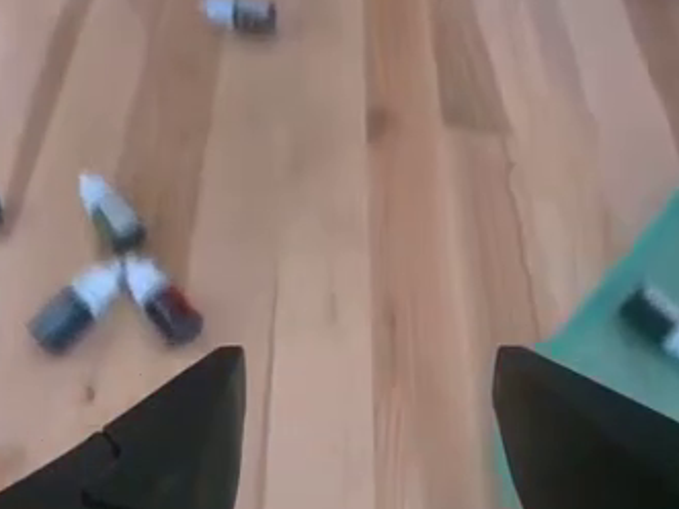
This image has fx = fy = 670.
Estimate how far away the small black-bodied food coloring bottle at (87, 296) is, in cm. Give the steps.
Actual size: about 4.9 cm
Edges: (40, 344), (120, 264)
Size in pixels = sqrt((120 - 40)^2 + (344 - 264)^2) = 113 px
Depth = focal length * actual size / size in pixels = 670 * 4.9 / 113 = 29.1 cm
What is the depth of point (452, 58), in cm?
40.9
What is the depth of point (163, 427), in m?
0.076
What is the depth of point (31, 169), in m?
0.354
